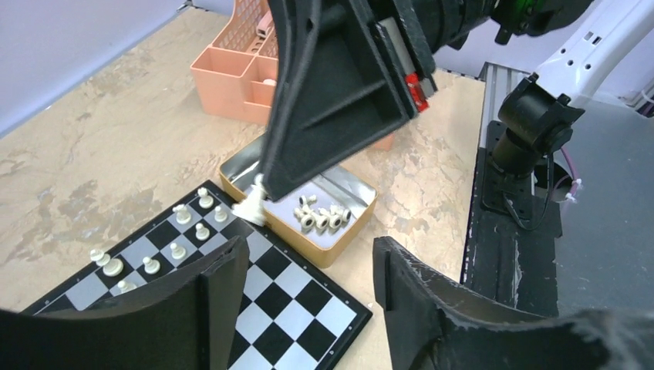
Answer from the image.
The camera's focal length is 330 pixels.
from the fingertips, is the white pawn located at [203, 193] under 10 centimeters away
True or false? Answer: false
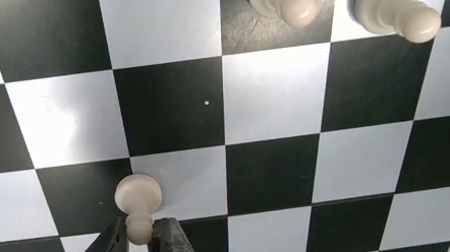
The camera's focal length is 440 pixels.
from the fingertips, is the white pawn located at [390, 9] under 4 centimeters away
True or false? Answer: false
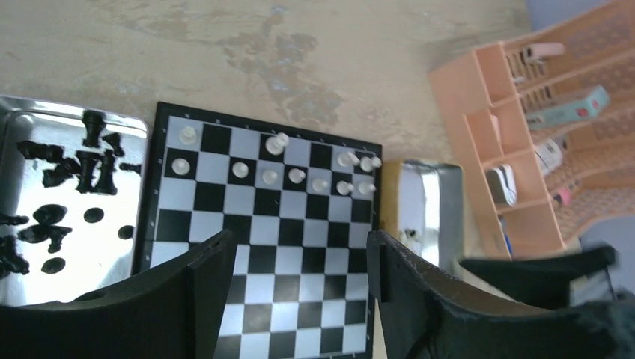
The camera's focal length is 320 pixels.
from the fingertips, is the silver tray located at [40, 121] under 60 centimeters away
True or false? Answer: true
